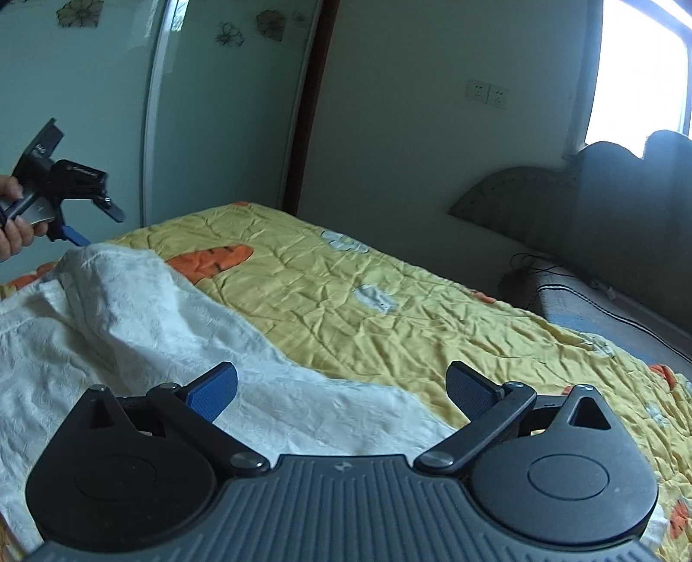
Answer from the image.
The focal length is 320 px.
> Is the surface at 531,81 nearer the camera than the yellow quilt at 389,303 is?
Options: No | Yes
No
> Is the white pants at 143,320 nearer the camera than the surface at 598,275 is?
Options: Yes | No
Yes
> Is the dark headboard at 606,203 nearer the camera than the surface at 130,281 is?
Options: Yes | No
No
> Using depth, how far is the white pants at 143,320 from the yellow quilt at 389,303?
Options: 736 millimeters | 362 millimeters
362 millimeters
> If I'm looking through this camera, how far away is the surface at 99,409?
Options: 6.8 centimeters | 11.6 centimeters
6.8 centimeters
